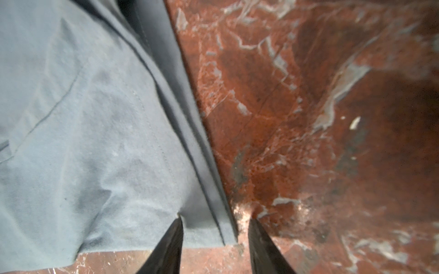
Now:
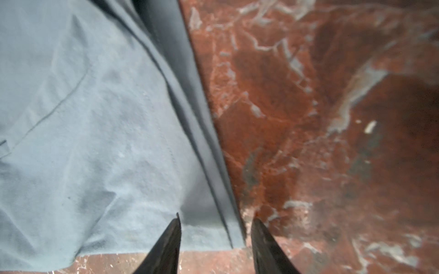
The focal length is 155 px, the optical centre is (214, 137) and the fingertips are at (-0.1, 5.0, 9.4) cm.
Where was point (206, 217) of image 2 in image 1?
[198, 214]
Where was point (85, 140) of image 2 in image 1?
[78, 141]
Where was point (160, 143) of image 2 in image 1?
[152, 142]
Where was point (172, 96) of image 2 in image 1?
[161, 95]
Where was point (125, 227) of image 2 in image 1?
[120, 225]
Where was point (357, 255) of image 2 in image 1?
[347, 252]
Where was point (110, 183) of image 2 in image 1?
[105, 181]
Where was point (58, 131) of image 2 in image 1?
[56, 133]
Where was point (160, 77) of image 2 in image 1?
[148, 77]
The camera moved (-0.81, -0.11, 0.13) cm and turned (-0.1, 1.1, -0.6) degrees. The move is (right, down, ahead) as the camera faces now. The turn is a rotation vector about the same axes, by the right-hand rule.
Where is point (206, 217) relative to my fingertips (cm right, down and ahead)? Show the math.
Match in image 1: (198, 214)
Lens distortion: small
Corrected for the turn = (198, 214) rotated by (0.1, -1.1, 0.6) degrees = (194, 214)
Parallax in x = 194 - 206 = -12 px
Pixels from centre = 194 - 214 = -20 px
Depth = (focal length * move right - pixels from centre * move ahead) / parallax = (155 * (-0.81) - (-20) * 0.13) / (-12) = (-125.55 - (-2.6)) / (-12) = -122.95 / (-12) = 10.2 cm
Right of the camera: about -0.5 cm
Down from the camera: about 4.9 cm
From the fingertips = (right, down, depth) - fingertips = (-0.5, 4.9, 10.2) - (-0.1, 5.0, 9.4) = (-0.4, -0.1, 0.8) cm
Is that point where the fingertips would close? maybe
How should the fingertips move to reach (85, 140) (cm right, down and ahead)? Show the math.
Match in image 1: (78, 141)
Lens distortion: small
Corrected for the turn = (78, 141) rotated by (0.1, -1.1, 0.6) degrees = (73, 139)
Parallax in x = 73 - 85 = -12 px
Pixels from centre = 73 - 214 = -141 px
Depth = (focal length * move right - pixels from centre * move ahead) / parallax = (155 * (-0.81) - (-141) * 0.13) / (-12) = (-125.55 - (-18.33)) / (-12) = -107.22 / (-12) = 8.9 cm
Right of the camera = (x - centre x) * depth / focal length = (85 - 214) * 8.9 / 155 = -7.4 cm
Down from the camera = (y - centre y) * depth / focal length = (140 - 137) * 8.9 / 155 = 0.2 cm
From the fingertips = (right, down, depth) - fingertips = (-7.4, 0.2, 8.9) - (-0.1, 5.0, 9.4) = (-7.3, -4.8, -0.5) cm
Is that point where the fingertips would close? no
